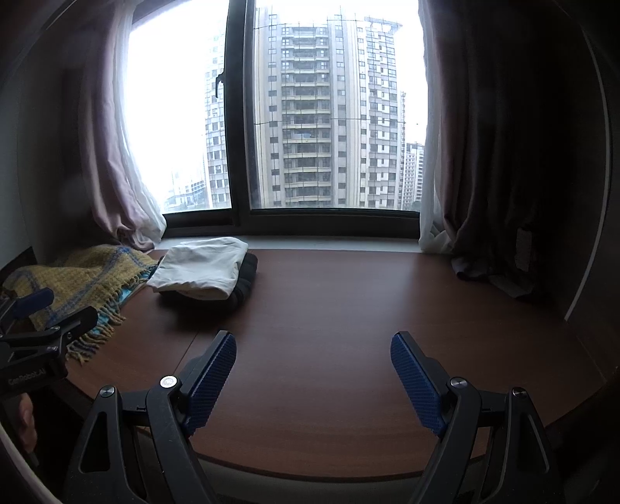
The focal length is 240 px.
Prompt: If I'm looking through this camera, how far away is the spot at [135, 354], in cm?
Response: That's 34.6 cm.

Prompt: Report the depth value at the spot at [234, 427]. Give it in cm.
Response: It's about 26.2 cm away.

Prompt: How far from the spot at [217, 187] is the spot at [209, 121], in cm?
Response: roughly 26.6 cm

